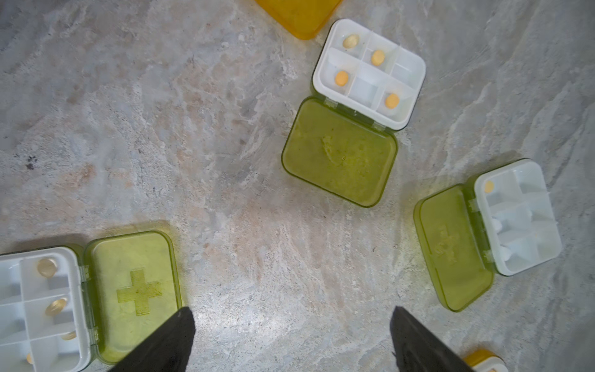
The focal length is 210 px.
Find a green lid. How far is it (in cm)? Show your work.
Location: (451, 235)
Edges: (435, 194), (474, 300)
Span in pixels = sqrt((474 - 435)^2 + (300 - 194)^2) = 113 px
Actual span ≈ 10.6 cm
Depth = focal length * actual span / span in pixels = 210 * 10.6 / 113 = 19.7 cm
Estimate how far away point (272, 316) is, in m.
0.196
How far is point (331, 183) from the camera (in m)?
0.201
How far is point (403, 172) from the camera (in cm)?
20.9
